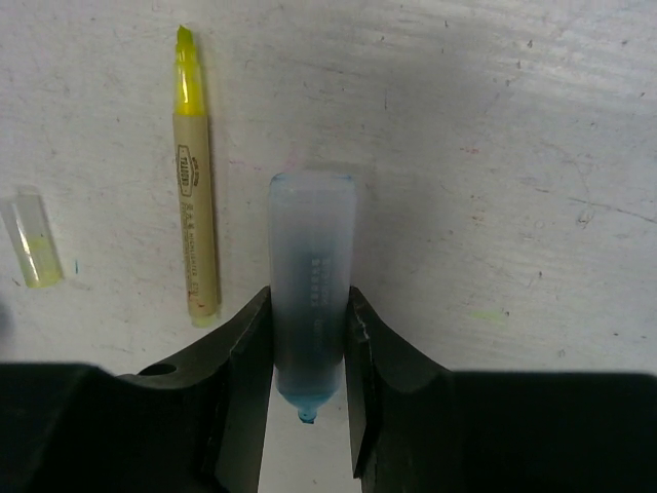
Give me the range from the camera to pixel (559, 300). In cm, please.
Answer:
Around 13.2 centimetres.
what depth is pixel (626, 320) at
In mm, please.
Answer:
Somewhere near 129 millimetres.
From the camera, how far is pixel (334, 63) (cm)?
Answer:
12.1 centimetres, roughly.
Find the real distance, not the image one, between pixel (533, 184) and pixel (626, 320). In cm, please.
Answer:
Estimated: 5.6 centimetres.
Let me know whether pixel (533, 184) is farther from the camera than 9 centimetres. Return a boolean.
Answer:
true
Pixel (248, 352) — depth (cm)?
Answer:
About 9.2 centimetres from the camera.
